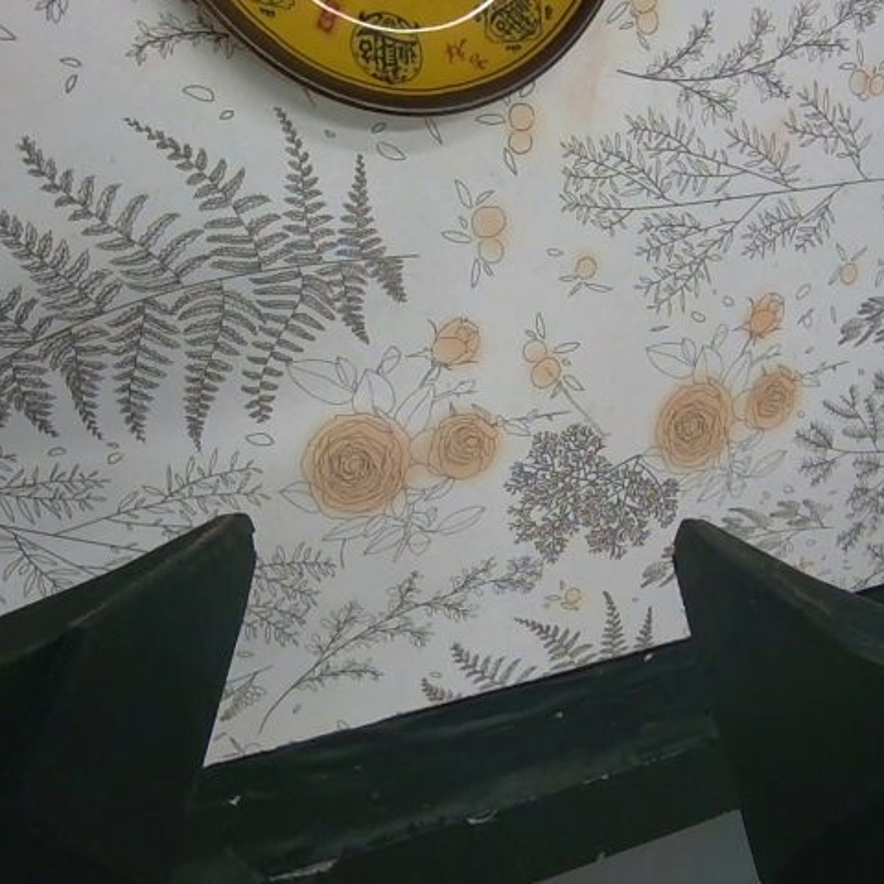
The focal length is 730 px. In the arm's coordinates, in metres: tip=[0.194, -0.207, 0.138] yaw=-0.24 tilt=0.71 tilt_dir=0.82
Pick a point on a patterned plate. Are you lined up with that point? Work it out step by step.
Patterned plate: at (396, 56)
Going straight down, the gripper lands at: (336, 413)
Gap right in the image ≈ 0.021 m
Gap up in the image ≈ 0.114 m
Image right, in the arm's axes = (cos(yaw), sin(yaw)) = (cos(-0.24), sin(-0.24)) = (0.971, -0.238)
Image up, in the arm's axes = (-sin(yaw), cos(yaw)) = (0.238, 0.971)
Move = gap right × image right + gap up × image up = 0.021 × (0.971, -0.238) + 0.114 × (0.238, 0.971) = (0.048, 0.106) m
New position = tip + move = (0.194, -0.207) + (0.048, 0.106) = (0.242, -0.101) m
Distance to move = √(0.048² + 0.106²) = 0.116 m
Lined up (within 0.02 m)? 0.116 ≥ 0.02, so no
